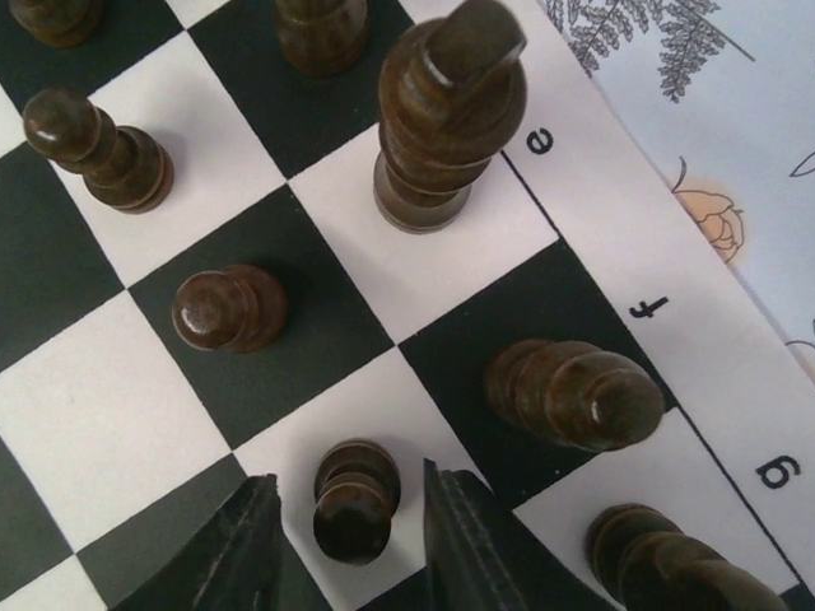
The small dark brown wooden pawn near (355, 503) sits 20 millimetres from the gripper's fingertips.
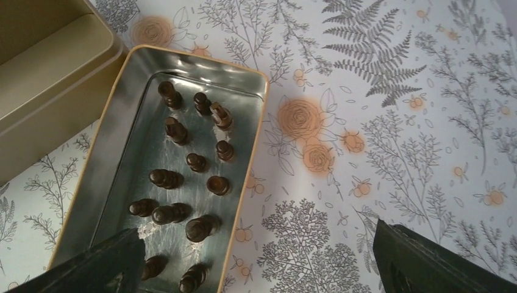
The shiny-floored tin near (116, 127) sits 177 millimetres from the gripper's fingertips.
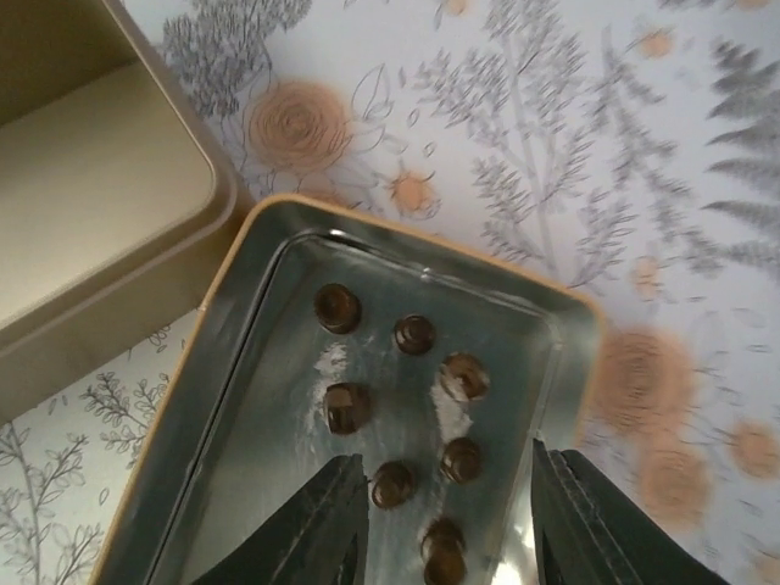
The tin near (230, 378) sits 126 millimetres from the gripper's fingertips.
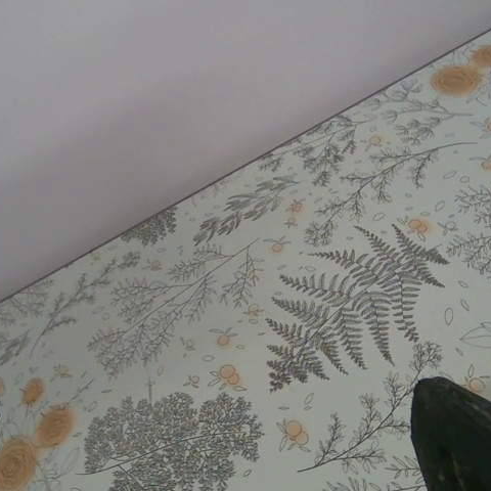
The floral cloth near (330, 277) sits 262 millimetres from the gripper's fingertips.
